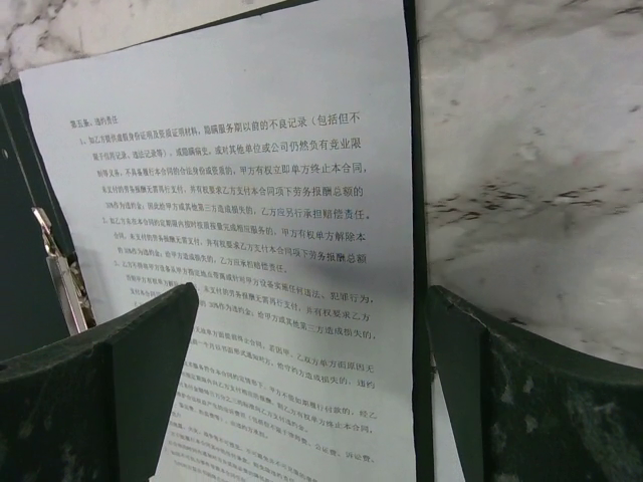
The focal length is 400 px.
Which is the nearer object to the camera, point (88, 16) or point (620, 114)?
point (620, 114)

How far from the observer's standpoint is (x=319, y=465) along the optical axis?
0.212 m

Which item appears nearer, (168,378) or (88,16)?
(168,378)

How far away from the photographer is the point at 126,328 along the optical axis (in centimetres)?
10.0

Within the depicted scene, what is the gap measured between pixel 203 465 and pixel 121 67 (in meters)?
0.250

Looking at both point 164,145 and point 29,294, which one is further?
point 29,294

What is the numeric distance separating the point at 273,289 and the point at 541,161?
12.0cm

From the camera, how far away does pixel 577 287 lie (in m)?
0.126

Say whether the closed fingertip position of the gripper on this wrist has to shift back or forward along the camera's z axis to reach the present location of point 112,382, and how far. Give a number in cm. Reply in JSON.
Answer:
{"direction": "back", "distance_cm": 5.8}

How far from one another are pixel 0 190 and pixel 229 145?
212 millimetres

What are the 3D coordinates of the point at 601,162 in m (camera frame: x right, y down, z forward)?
(0.080, -0.024, 0.113)

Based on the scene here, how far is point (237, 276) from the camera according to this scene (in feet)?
0.631

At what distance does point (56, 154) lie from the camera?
0.743 feet

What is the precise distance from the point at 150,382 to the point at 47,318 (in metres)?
0.255

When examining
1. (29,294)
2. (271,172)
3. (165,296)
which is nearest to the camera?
(165,296)

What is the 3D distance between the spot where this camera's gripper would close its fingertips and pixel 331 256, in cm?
2.3

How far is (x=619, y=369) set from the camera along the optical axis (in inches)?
2.75

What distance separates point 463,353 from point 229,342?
0.138 m

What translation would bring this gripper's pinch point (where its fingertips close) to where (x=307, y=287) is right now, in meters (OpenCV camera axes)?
(-0.002, 0.000, 0.026)

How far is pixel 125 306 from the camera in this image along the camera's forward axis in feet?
0.807

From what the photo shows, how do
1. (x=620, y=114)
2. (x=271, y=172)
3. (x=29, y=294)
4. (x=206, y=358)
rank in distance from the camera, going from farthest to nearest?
(x=29, y=294) > (x=206, y=358) > (x=271, y=172) > (x=620, y=114)

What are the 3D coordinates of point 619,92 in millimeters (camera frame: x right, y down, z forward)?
(80, -41, 106)

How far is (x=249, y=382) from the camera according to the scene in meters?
0.215

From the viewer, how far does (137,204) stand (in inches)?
8.21

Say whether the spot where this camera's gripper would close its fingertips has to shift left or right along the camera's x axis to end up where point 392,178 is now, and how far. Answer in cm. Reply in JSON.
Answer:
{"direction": "right", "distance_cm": 3.0}

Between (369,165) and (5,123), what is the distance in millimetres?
240

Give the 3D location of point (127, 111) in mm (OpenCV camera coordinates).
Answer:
(-96, -64, 191)
